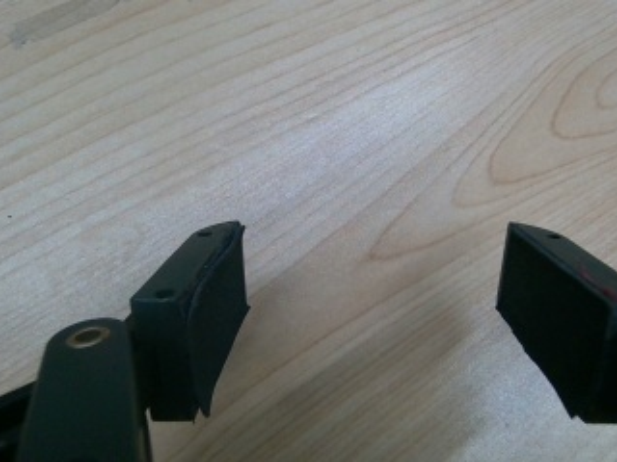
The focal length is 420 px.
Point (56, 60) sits 0.136 m from the camera.
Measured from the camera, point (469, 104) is 0.135 m away.
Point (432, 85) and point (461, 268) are 0.062 m apart.
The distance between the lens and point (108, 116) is 0.130 m.
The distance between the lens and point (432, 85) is 0.137 m.
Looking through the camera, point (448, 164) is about 0.128 m away.
